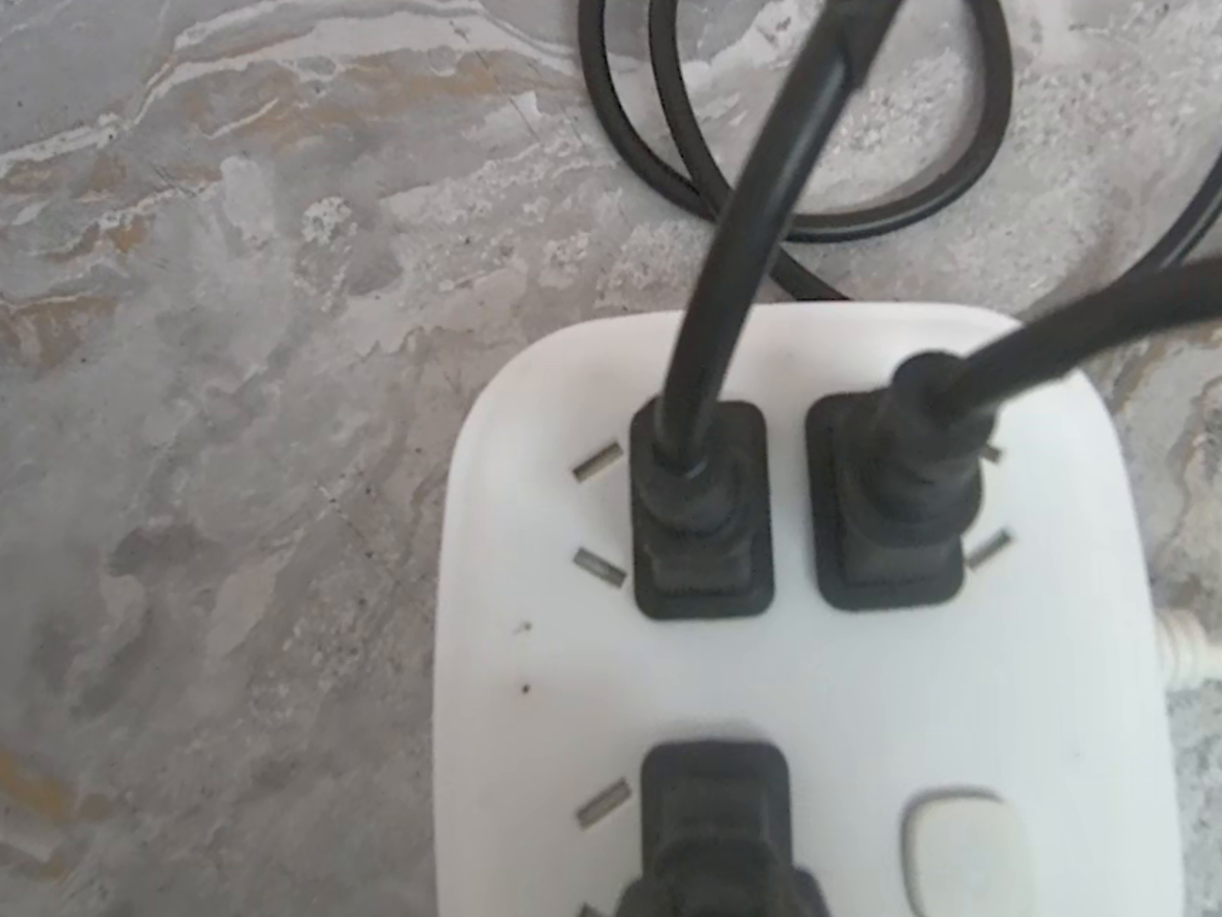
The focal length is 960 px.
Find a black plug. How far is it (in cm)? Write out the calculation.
Pixel: (702, 513)
Opposite edges: (632, 511), (769, 505)
Size in pixels = √((769 - 632)² + (511 - 505)²) = 137 px
Actual size ≈ 1.5 cm
Depth = focal length · actual size / size in pixels = 960 · 1.5 / 137 = 10.5 cm
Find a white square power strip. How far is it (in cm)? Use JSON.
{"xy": [966, 727], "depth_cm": 11.4}
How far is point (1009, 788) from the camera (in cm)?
11.3
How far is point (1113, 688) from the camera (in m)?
0.117
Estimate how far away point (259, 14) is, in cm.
17.5
